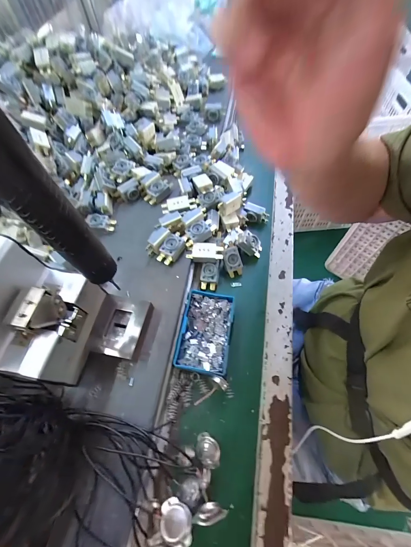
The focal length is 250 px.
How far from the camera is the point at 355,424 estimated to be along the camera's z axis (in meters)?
0.304

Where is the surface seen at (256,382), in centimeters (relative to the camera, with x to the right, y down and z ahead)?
(7.0, 15.1, 34.4)

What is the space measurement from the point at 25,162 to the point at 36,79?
54.2cm

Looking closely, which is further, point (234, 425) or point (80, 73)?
point (80, 73)

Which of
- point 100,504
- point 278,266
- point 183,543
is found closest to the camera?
point 183,543

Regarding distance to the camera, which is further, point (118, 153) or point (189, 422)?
point (118, 153)

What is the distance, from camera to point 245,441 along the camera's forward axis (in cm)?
31.1

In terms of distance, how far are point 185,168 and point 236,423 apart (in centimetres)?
44.2

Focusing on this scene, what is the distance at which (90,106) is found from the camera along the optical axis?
503 mm

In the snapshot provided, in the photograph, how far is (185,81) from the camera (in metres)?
0.598

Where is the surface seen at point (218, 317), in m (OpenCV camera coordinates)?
(0.020, 0.067, 0.376)

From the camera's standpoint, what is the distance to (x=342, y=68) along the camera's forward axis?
122mm

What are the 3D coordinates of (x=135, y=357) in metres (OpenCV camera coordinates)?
(-0.093, 0.112, 0.332)

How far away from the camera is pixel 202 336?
1.207 ft

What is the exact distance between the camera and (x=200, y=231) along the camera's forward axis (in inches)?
15.99

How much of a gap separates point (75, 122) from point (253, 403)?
60.6cm

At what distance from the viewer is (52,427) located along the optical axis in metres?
0.276

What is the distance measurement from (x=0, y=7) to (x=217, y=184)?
2.257m

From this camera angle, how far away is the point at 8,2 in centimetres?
155.8

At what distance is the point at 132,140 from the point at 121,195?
11.3cm

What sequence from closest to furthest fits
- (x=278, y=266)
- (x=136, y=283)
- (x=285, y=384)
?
(x=285, y=384), (x=136, y=283), (x=278, y=266)

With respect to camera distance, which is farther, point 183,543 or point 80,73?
point 80,73

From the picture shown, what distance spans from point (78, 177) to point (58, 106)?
0.175m
